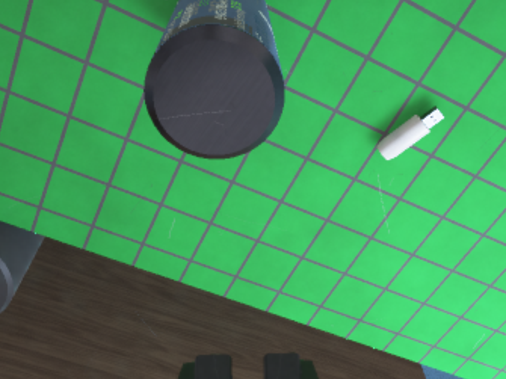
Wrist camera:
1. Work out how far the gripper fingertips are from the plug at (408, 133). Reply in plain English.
approx 0.276 meters
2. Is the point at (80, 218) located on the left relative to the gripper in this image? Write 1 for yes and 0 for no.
1
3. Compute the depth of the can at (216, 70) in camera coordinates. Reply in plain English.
It's 0.187 meters away.
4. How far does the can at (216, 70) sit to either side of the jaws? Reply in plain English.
Best guess: 0.010 meters left.
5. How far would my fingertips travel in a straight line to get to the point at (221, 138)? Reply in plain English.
Approximately 0.123 meters.
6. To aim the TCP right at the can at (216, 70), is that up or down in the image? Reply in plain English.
Up, in the camera frame.
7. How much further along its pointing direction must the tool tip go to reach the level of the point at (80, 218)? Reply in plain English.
0.257 meters in the pointing direction.
